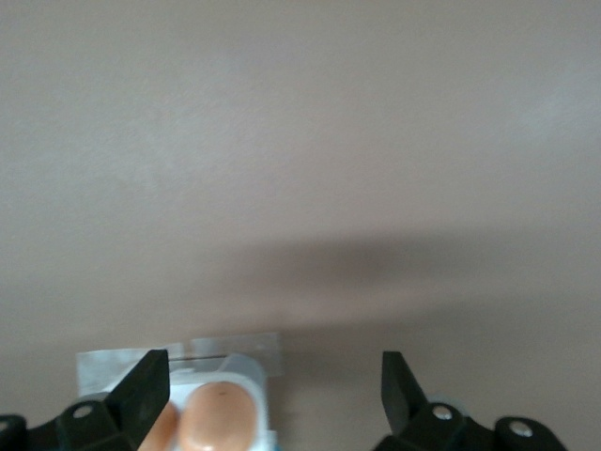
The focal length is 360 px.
Give the pixel coordinates of an egg. (218, 417)
Moving forward 30 mm along where it's aimed, does the hand stay short of the tray at (252, 369)? Yes
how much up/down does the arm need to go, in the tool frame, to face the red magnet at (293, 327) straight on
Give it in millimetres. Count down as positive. Red magnet not found
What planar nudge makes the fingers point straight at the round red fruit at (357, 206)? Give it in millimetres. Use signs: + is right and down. No round red fruit visible
